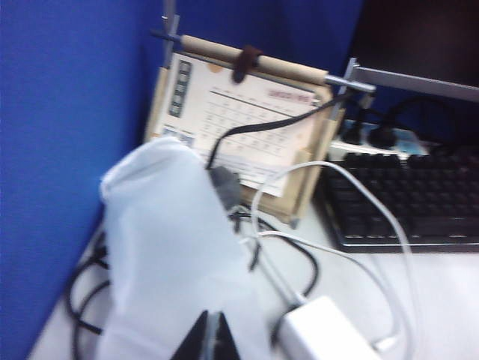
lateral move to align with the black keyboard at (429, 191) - Right by 22cm
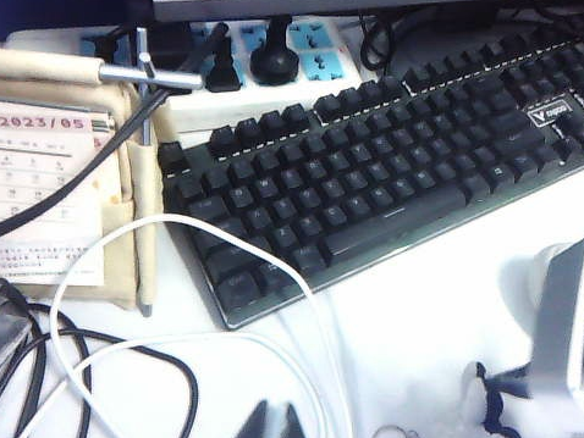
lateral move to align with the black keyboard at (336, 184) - Right by 1cm
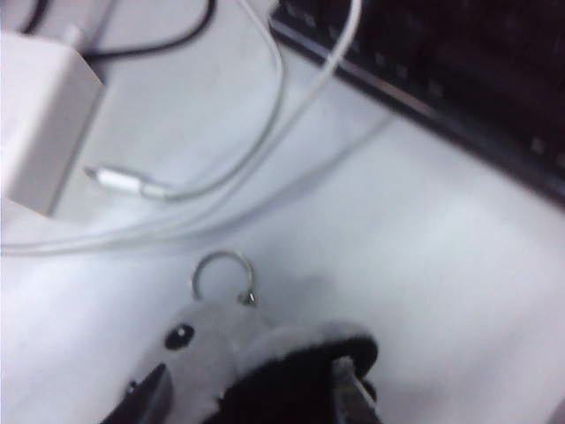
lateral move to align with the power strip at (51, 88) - Left by 9cm
